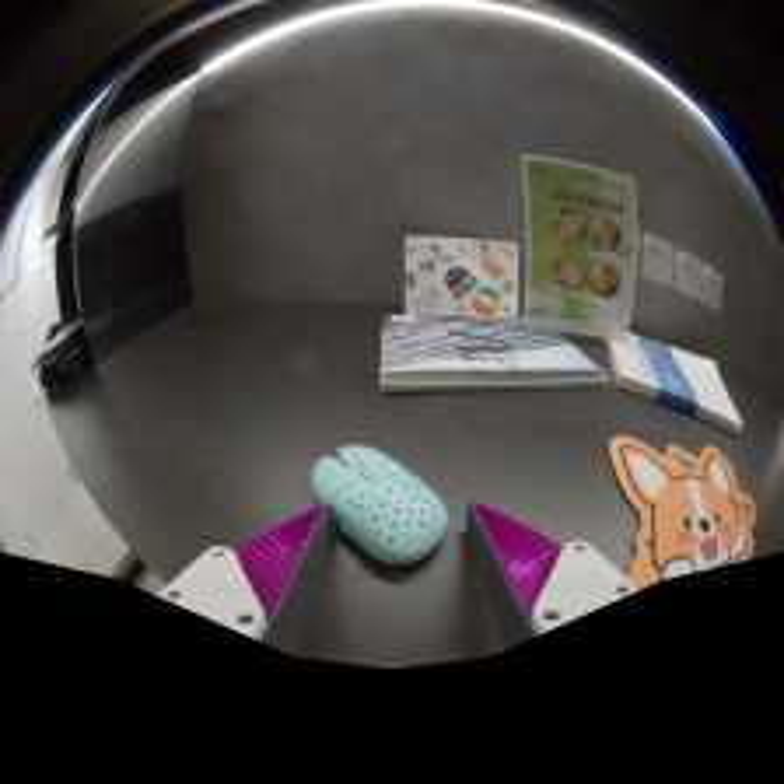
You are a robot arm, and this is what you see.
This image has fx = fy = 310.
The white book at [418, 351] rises 0.8 inches from the tabletop.
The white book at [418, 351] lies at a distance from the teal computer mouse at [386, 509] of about 10.5 inches.
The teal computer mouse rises 1.6 inches from the tabletop.
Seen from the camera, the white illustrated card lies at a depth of 20.3 inches.
